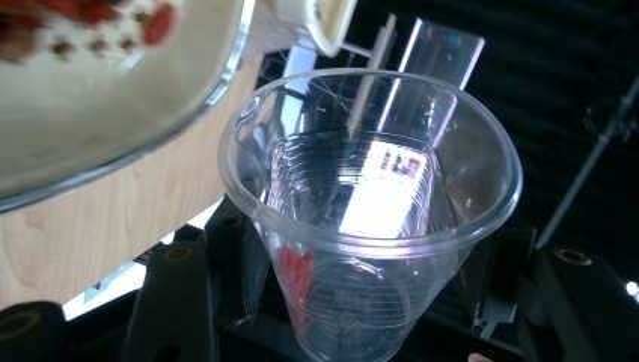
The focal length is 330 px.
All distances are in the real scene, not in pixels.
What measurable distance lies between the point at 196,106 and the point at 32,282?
22.9cm

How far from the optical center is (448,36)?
168.0 centimetres

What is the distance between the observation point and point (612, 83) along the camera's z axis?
1767 millimetres

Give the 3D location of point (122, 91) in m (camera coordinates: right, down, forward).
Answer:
(-0.069, -0.032, 0.115)

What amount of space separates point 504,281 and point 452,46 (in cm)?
188.2

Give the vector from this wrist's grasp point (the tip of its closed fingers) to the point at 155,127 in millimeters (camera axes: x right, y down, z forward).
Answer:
(-65, -25, 1)

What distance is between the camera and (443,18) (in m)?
1.762

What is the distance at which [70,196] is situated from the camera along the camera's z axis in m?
0.251

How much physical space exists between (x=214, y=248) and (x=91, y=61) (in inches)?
3.14

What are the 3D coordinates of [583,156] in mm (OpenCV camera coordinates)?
(1528, -142, 1874)

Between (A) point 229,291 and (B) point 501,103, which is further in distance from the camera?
(B) point 501,103

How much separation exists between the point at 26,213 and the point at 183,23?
0.188 meters

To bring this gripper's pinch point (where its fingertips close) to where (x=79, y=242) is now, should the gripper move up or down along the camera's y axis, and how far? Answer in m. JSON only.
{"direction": "down", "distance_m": 0.046}

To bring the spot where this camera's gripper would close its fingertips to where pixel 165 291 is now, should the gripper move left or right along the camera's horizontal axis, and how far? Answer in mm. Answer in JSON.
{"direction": "left", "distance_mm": 36}

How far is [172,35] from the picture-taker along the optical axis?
132mm

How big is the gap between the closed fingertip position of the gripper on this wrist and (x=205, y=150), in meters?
0.374

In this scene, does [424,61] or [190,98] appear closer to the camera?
[190,98]

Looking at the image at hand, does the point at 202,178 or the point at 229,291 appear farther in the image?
the point at 202,178

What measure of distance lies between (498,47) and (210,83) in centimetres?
207.1

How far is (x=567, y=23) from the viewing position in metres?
1.710

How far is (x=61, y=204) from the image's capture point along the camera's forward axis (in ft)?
0.803

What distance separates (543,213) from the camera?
2.000 metres

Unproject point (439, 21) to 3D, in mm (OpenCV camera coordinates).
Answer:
(629, -830, 1704)

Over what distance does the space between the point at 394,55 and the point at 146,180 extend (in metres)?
1.655

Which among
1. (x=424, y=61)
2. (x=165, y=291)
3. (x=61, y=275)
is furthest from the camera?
(x=424, y=61)

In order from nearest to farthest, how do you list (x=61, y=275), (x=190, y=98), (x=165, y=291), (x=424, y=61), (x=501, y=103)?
1. (x=165, y=291)
2. (x=190, y=98)
3. (x=61, y=275)
4. (x=424, y=61)
5. (x=501, y=103)

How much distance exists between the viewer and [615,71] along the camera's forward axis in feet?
5.747
